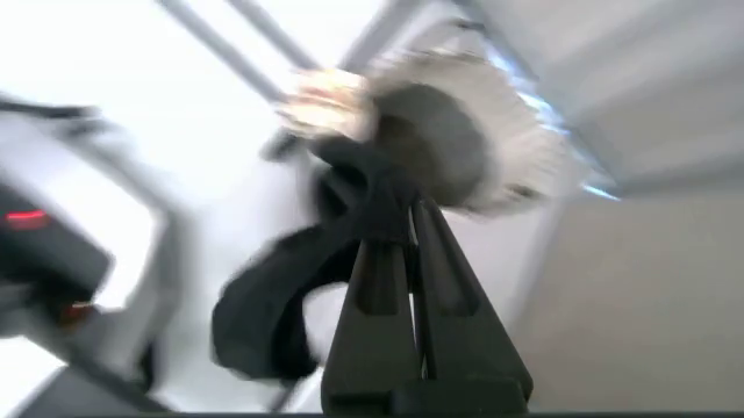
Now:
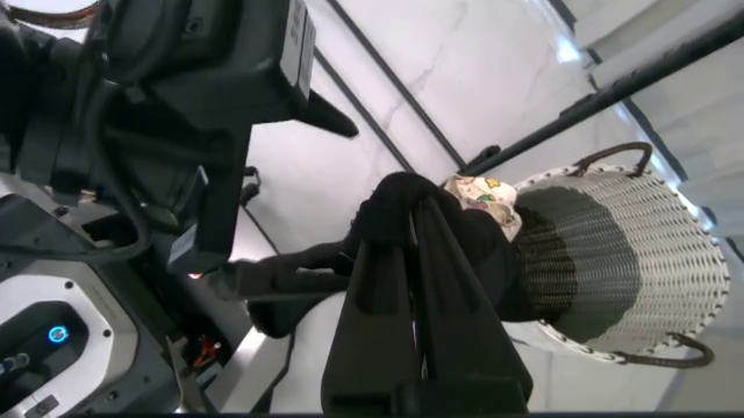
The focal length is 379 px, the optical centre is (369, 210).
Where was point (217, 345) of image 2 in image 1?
[85, 304]
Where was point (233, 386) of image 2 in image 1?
[108, 333]
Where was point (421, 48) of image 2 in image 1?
out of view
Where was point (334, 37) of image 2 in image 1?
out of view
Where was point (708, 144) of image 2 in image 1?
[541, 43]
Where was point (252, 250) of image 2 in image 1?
[98, 189]
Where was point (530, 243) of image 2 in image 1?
[403, 150]
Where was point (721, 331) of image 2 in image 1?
[568, 202]
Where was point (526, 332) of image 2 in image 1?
hidden
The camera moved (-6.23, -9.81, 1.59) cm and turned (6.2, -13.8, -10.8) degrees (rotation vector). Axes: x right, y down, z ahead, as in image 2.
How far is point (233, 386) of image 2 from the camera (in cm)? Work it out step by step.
Match in image 1: (108, 333)
Lens distortion: small
Corrected for the turn = (108, 333) rotated by (-6.2, 13.8, 10.8) degrees = (200, 322)
Shift in y = 322 - 386 = -64 px
Pixels from centre = 322 - 210 = 112 px
Depth = (focal length * move down - pixels from centre * move ahead) / shift = (379 * (-9.81) - 112 * 1.59) / (-64) = (-3717.99 - 178.08) / (-64) = -3896.07 / (-64) = 60.9 cm
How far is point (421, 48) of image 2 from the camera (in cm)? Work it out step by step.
Match in image 1: out of view, so can't triangulate
Estimated depth ≈ 112.9 cm
